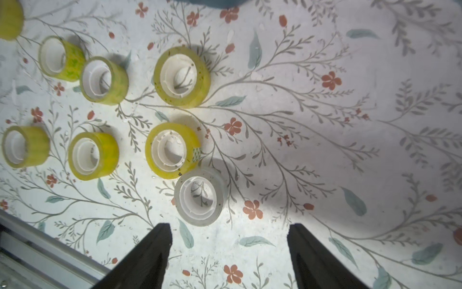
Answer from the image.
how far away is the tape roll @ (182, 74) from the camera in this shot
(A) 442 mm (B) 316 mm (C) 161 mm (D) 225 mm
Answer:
C
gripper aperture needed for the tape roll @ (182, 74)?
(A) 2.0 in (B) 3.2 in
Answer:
A
